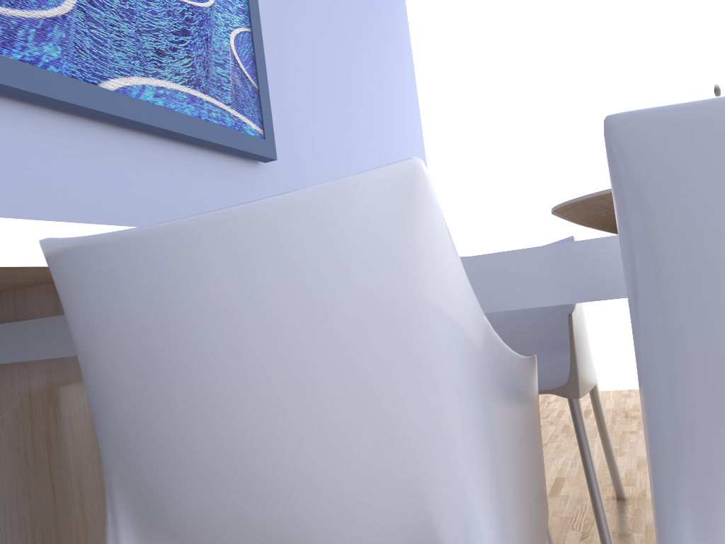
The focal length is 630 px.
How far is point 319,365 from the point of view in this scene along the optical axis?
52 centimetres

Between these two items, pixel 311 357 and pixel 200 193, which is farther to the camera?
pixel 200 193

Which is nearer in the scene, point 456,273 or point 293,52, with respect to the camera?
point 456,273

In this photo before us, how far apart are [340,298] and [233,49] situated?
172cm

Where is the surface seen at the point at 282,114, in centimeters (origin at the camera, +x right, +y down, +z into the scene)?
(-30, -60, 238)

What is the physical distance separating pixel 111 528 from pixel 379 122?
2842mm

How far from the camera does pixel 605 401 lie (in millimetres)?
3257

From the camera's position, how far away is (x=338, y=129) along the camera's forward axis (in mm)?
2816

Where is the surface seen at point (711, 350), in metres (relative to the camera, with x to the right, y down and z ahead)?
(0.23, 0.05, 0.42)

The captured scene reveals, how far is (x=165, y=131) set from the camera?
5.51ft

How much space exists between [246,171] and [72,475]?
4.09 ft

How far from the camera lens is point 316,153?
259 cm

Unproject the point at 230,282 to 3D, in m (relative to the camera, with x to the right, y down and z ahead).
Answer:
(-0.11, 0.01, 0.52)

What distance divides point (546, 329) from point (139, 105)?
1.29 m

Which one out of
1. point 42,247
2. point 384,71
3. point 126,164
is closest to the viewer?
point 42,247

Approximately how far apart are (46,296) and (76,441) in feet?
0.84

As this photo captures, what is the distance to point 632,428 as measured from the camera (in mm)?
2642

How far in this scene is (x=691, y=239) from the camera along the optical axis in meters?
0.41

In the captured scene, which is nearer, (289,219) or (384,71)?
(289,219)

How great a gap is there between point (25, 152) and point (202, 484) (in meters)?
1.07

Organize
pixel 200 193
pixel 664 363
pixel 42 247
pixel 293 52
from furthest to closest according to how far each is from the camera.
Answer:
1. pixel 293 52
2. pixel 200 193
3. pixel 42 247
4. pixel 664 363

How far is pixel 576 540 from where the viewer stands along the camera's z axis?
1612 millimetres

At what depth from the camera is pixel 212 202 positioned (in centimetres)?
192
